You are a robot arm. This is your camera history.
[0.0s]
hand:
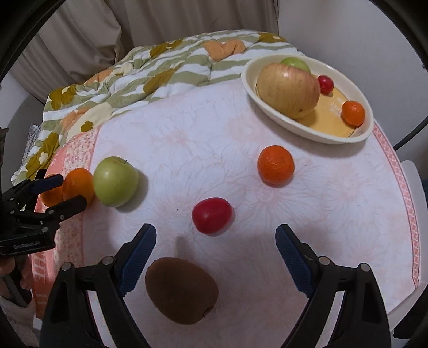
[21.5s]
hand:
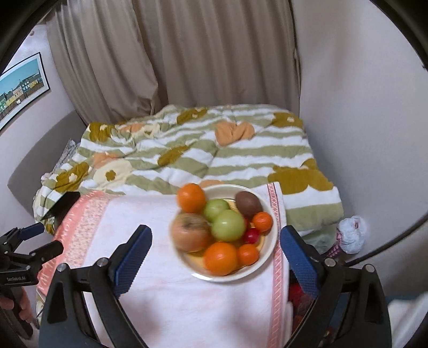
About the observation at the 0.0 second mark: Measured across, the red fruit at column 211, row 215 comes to 35 millimeters.
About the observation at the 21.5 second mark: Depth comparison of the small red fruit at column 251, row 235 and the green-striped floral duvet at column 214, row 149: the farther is the green-striped floral duvet.
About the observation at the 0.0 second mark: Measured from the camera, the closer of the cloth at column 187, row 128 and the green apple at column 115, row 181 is the green apple.
